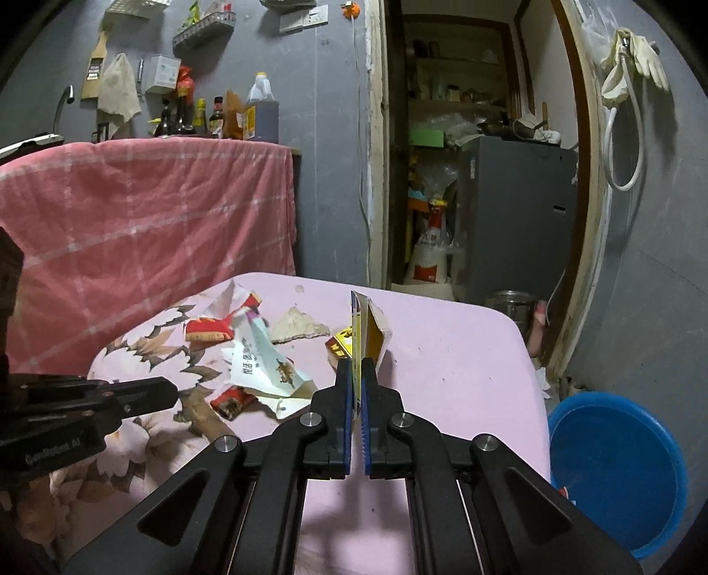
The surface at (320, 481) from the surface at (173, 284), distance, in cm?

37.2

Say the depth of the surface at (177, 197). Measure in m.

0.350

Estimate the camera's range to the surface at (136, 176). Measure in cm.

26.5

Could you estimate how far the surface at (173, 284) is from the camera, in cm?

36.2

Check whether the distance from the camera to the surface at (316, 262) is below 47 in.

yes

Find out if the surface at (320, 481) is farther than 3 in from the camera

yes

